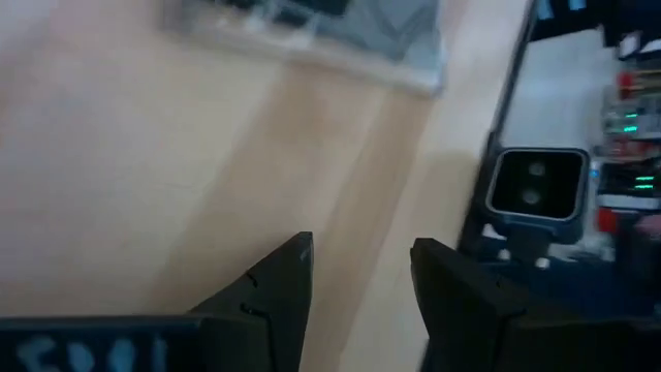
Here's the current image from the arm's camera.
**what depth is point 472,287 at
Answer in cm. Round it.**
7

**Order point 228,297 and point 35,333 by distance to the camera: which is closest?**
point 35,333

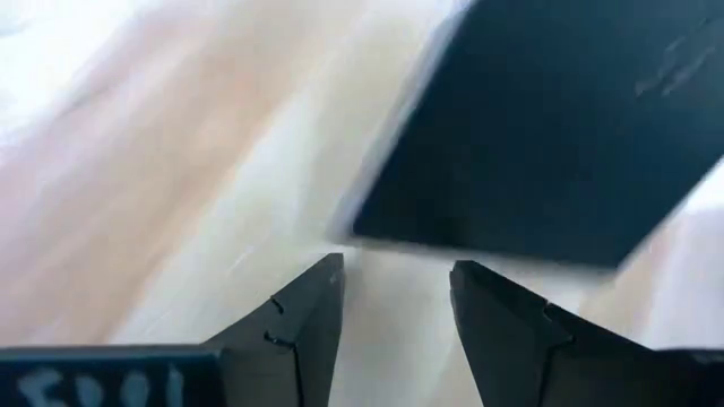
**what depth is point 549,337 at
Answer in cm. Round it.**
6

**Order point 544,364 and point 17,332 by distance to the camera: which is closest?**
point 544,364

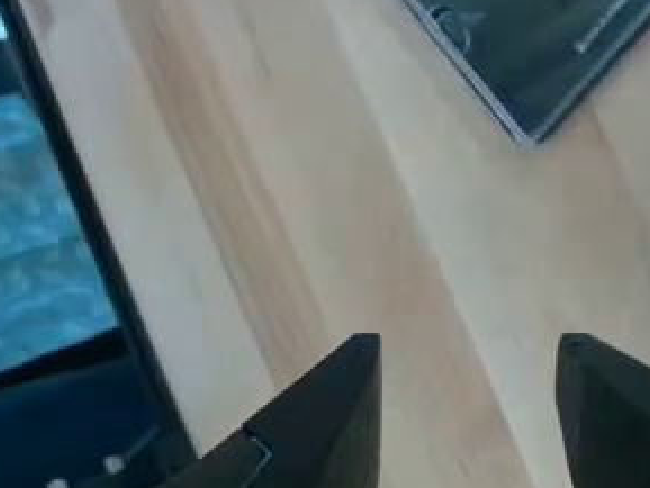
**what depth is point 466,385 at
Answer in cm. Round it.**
15

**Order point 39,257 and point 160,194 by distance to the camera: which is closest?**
point 160,194

